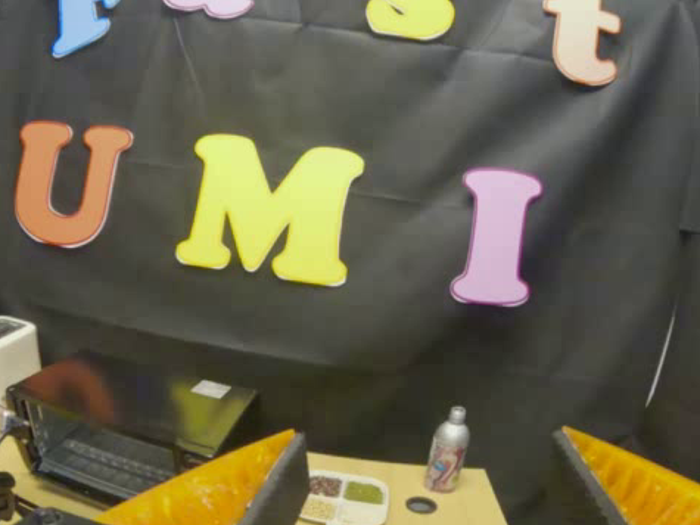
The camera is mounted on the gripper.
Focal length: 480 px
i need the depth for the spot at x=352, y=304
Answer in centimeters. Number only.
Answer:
89.3
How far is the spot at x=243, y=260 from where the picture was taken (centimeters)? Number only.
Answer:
90.3
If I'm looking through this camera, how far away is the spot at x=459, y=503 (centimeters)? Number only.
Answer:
72.0
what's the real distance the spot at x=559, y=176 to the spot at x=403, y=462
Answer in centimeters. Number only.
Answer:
74.0
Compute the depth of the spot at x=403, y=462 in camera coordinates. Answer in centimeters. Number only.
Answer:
90.5
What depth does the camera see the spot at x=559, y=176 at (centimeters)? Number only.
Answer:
85.9
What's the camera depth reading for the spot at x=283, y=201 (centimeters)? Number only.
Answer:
90.2
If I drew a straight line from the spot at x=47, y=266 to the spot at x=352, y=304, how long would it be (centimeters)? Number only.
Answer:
68.6
